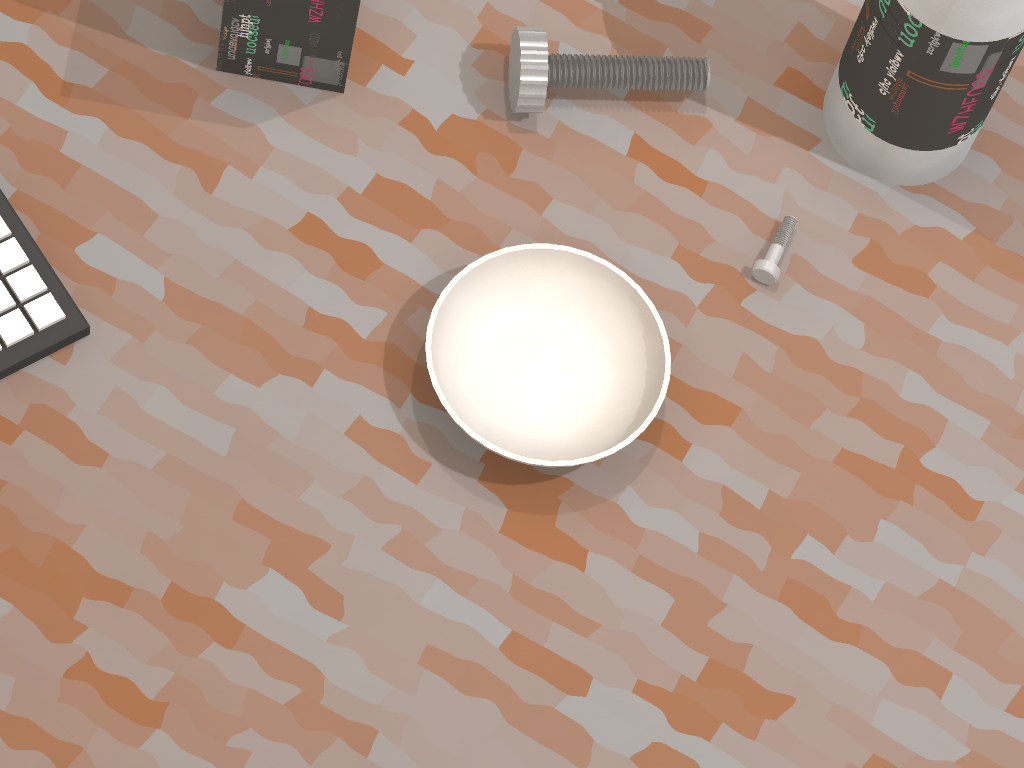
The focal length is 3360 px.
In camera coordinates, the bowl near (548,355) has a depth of 1.81 meters.
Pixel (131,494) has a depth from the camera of 1.75 meters.
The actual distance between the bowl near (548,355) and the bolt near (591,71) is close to 0.17 meters.
